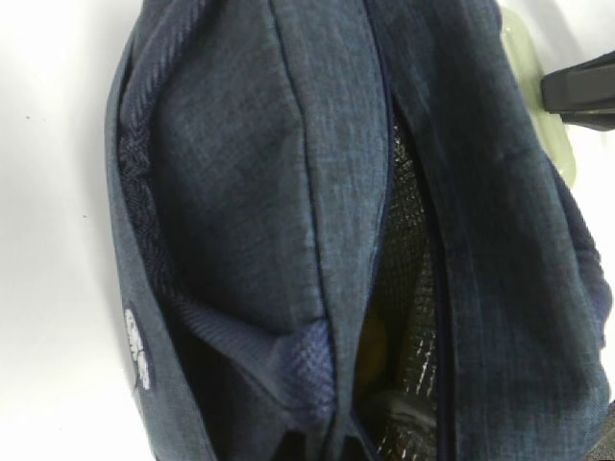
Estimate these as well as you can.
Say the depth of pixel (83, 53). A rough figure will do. 9 in
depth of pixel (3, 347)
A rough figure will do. 9 in
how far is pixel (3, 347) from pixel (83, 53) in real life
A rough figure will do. 6 in
